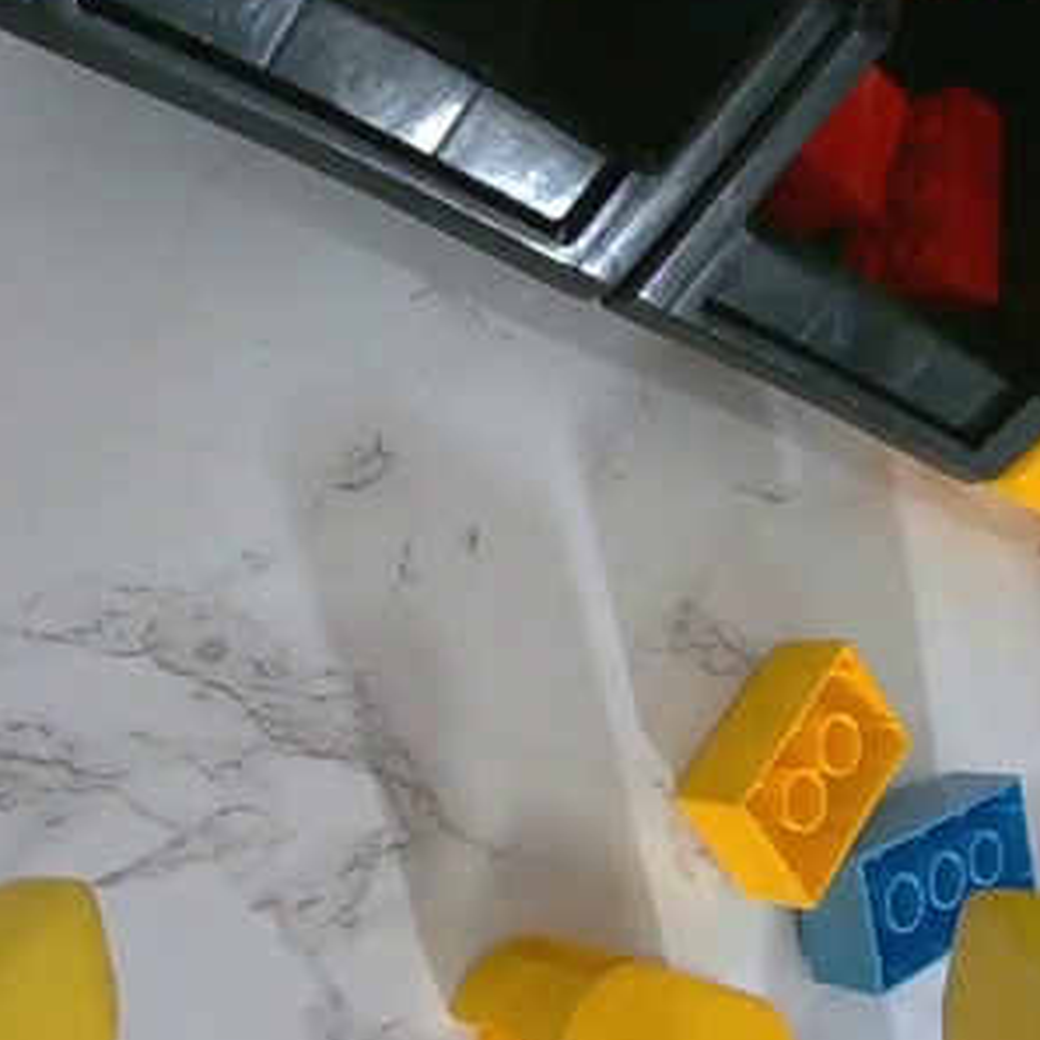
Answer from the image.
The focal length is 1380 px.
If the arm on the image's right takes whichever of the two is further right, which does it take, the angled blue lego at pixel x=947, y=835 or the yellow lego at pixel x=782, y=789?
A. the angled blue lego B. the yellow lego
A. the angled blue lego
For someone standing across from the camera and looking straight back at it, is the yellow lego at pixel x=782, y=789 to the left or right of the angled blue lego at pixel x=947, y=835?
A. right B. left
A. right
